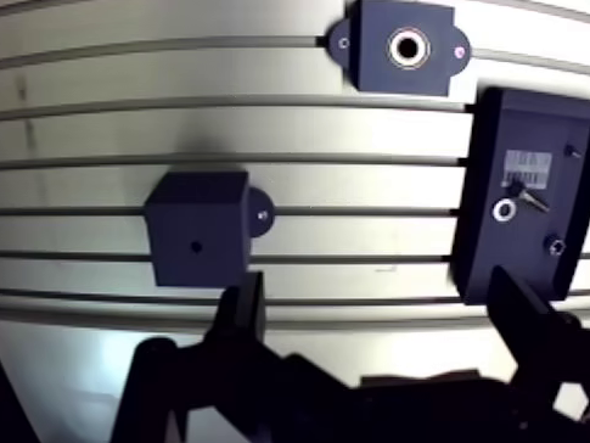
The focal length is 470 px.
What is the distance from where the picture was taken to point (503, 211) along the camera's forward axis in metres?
0.413

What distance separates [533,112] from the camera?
374 mm

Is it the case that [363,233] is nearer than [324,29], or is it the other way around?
[324,29]

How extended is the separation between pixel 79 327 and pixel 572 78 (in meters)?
0.559

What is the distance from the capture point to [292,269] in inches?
17.52

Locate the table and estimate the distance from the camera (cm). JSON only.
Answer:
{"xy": [51, 132], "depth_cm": 38.1}

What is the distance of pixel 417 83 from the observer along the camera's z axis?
0.345 metres

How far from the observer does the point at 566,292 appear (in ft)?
1.410

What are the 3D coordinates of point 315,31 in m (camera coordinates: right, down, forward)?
(0.016, -0.152, 0.351)

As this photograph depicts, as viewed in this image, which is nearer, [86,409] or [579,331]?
[579,331]

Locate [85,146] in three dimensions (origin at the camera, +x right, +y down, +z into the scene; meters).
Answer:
(-0.189, -0.068, 0.388)

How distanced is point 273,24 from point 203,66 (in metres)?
0.066

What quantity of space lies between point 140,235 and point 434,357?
33.9 centimetres

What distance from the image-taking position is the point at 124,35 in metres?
0.348

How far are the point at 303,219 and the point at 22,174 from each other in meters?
0.278

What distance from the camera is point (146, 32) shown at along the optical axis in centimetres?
34.7

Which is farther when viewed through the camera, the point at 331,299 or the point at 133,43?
the point at 331,299

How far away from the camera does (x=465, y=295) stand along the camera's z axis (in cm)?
43.0
